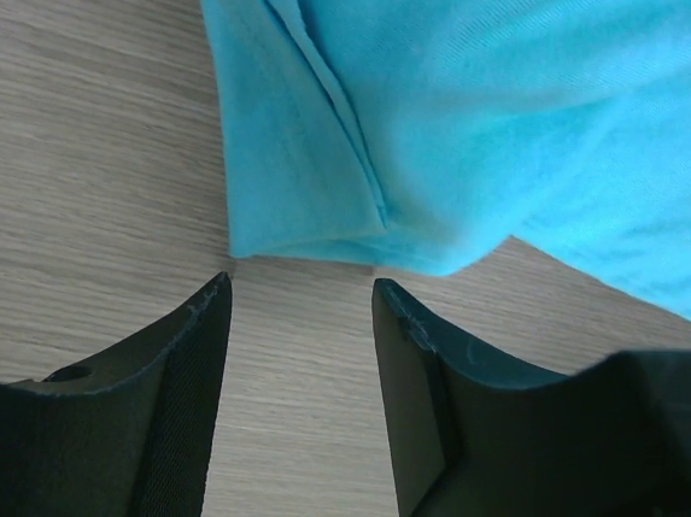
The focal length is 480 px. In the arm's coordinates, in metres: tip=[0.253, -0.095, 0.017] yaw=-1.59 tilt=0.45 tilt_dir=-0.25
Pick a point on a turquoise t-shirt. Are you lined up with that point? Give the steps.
Turquoise t-shirt: pixel (472, 83)
Going straight down, the gripper lands at: (302, 275)
Offset right in the image ≈ 0.038 m
Offset up in the image ≈ 0.065 m
Image right, in the arm's axes = (cos(yaw), sin(yaw)) = (cos(-1.59), sin(-1.59)) = (-0.019, -1.000)
Image up, in the arm's axes = (-sin(yaw), cos(yaw)) = (1.000, -0.019)
Move = offset right · image right + offset up · image up = 0.038 · (-0.019, -1.000) + 0.065 · (1.000, -0.019) = (0.064, -0.039) m
Target = tip + move = (0.253, -0.095) + (0.064, -0.039) = (0.317, -0.134) m
Length of the move = √(0.064² + (-0.039)²) = 0.075 m
Lined up (within 0.02 m)? 0.075 ≥ 0.02, so no
